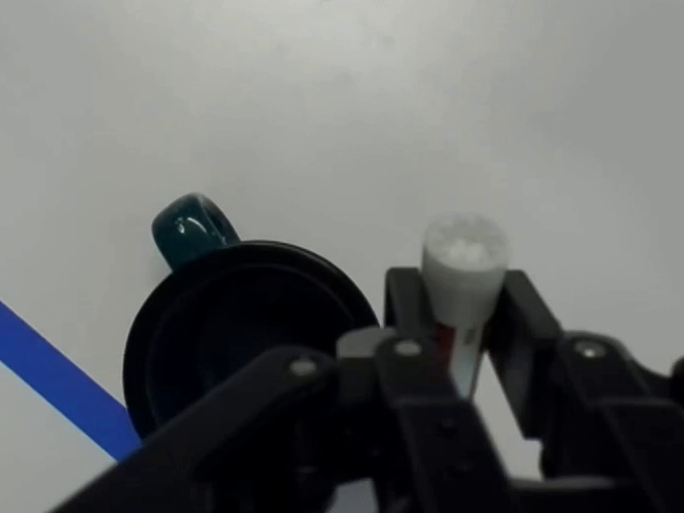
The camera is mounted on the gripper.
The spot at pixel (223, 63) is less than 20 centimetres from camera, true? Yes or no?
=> no
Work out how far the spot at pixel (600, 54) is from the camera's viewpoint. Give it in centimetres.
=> 37.9 centimetres
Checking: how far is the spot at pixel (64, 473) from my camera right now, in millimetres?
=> 379 millimetres
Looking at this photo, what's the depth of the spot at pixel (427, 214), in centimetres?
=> 37.9 centimetres
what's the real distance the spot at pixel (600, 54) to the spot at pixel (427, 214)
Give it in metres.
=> 0.122 metres
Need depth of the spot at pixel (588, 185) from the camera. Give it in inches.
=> 14.9 inches
